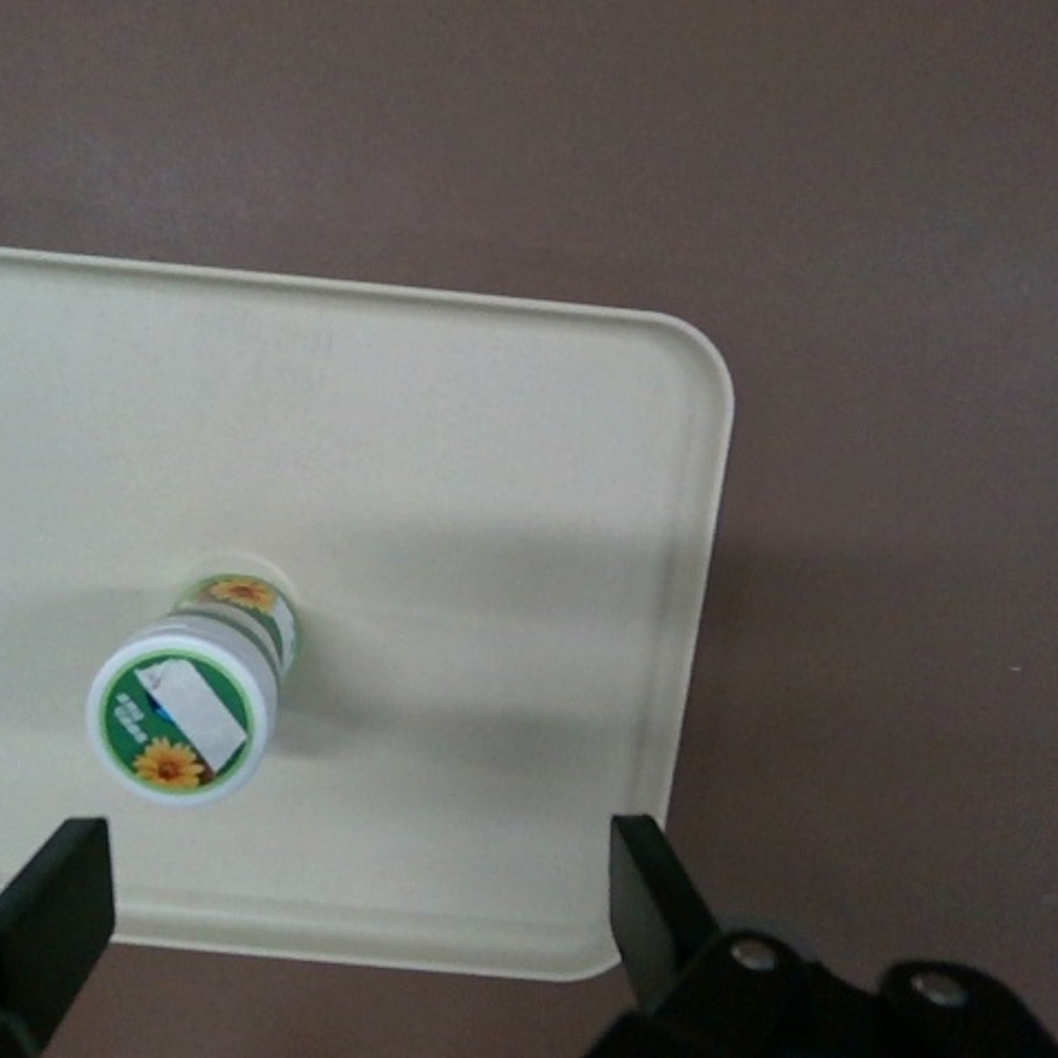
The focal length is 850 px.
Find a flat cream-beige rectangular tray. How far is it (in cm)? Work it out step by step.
Location: (430, 422)
Edge pixels: (155, 943), (223, 272)
Size in the image = √((223 - 155)² + (943 - 272)²) = 674 px
Real size ≈ 27.1 cm
Depth = focal length × real size / size in the image = 850 × 27.1 / 674 = 34.2 cm
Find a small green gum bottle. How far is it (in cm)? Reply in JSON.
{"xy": [192, 695], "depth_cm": 23.8}
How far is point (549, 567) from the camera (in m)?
0.33
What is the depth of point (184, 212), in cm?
30.4
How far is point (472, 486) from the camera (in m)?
0.32
